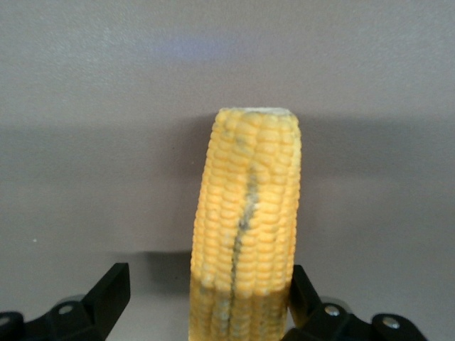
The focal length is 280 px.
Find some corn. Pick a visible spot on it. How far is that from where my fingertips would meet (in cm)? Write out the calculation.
Where the fingertips would meet: pixel (211, 271), depth ≈ 16.4 cm
Corn: pixel (245, 222), depth ≈ 10.8 cm
Ahead = object depth - fingertip depth = 10.8 - 16.4 = -5.6 cm
Right of the fingertips ≈ 1.7 cm
Down from the fingertips ≈ -4.0 cm
Total distance = √(ahead² + right² + down²) = √((-5.6)² + 1.7² + (-4.0)²) = 7.1 cm
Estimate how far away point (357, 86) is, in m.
0.133
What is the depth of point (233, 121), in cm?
10.8
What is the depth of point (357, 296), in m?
0.165
